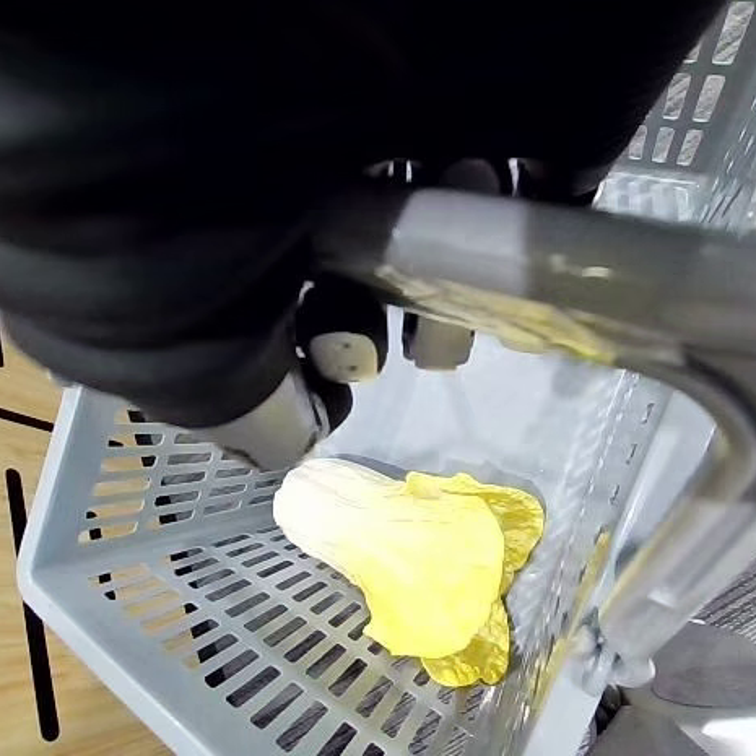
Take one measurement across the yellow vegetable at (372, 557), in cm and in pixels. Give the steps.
Actual size ≈ 13.8 cm
Edge pixels: (287, 535), (502, 592)
Size in the image = √((502 - 287)² + (592 - 535)²) = 222 px
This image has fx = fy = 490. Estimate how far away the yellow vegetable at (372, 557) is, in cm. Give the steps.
Depth = focal length × actual size / size in the image = 490 × 13.8 / 222 = 30.5 cm
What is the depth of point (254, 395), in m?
0.081
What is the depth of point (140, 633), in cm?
25.5
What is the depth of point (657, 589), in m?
0.094
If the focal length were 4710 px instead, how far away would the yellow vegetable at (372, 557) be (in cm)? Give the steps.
Depth = focal length × actual size / size in the image = 4710 × 13.8 / 222 = 292.8 cm
